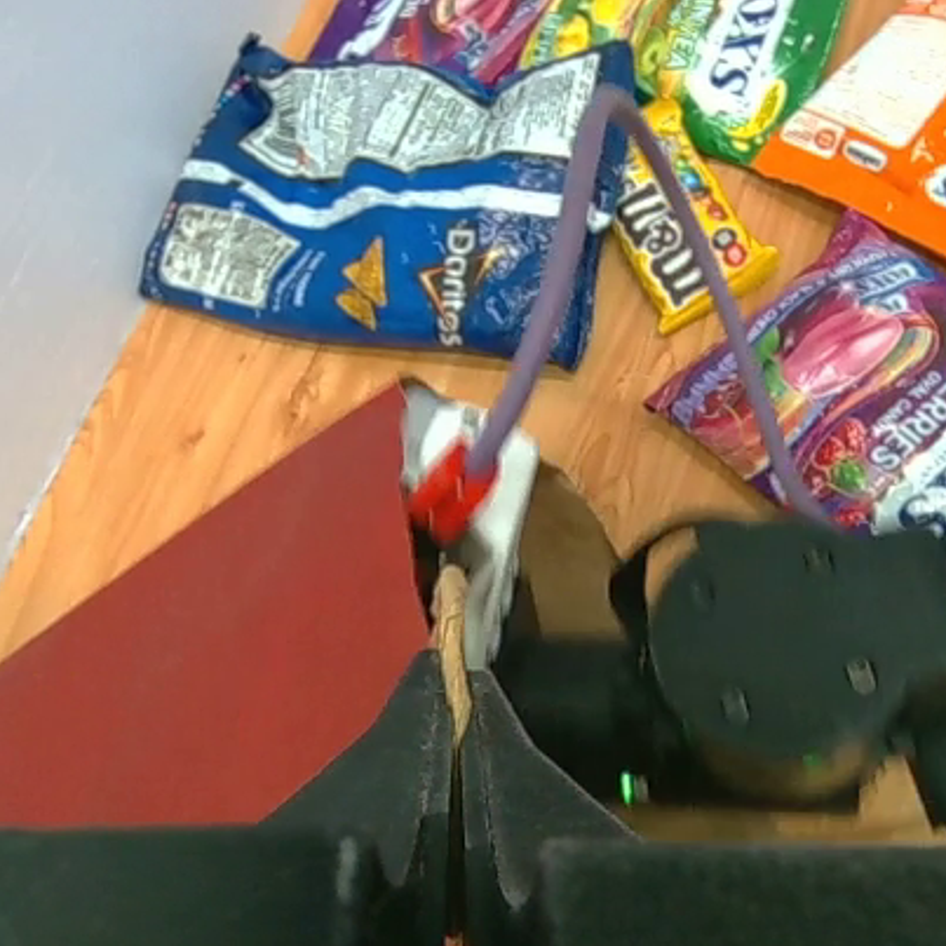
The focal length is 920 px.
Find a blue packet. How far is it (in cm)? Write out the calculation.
Position in the image: (369, 205)
Edges: (372, 343), (398, 65)
Span in the image = √((398 - 372)² + (343 - 65)²) = 279 px
Real span ≈ 15.9 cm
Distance = focal length × real span / span in the image = 920 × 15.9 / 279 = 52.4 cm
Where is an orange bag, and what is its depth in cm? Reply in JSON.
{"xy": [897, 142], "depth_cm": 42.6}
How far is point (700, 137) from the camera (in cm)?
47.6
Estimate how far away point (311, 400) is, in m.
0.516
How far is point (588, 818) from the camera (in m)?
0.085
